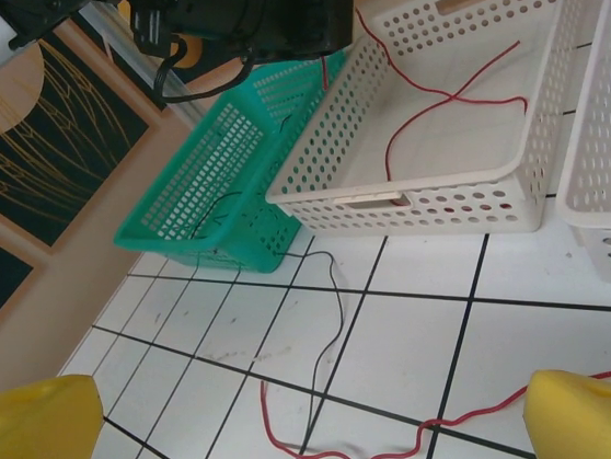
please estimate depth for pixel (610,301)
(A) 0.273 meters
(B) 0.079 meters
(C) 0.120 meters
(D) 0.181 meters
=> A
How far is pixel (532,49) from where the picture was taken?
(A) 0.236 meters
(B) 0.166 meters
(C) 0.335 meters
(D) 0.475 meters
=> D
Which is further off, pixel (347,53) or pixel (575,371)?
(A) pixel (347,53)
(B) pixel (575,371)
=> A
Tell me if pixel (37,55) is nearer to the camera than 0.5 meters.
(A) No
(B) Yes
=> A
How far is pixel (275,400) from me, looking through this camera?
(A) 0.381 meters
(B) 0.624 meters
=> A
